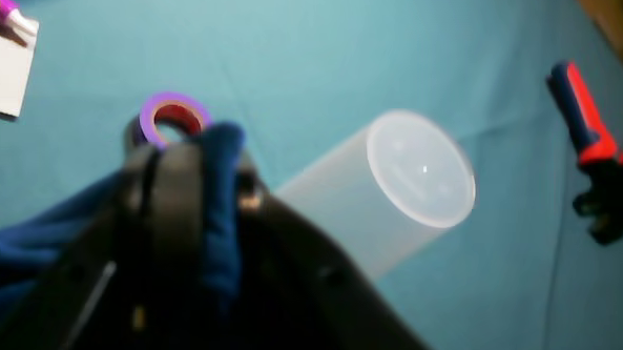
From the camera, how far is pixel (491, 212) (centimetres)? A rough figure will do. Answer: Around 50cm
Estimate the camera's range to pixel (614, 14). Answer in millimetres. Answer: Around 2432mm
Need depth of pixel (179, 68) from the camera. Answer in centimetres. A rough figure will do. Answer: Around 39cm
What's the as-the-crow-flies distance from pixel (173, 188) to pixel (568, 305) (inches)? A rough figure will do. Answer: Around 19in
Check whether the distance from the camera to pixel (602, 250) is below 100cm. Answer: Yes
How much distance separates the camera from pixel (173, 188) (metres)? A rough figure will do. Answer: Around 0.10m
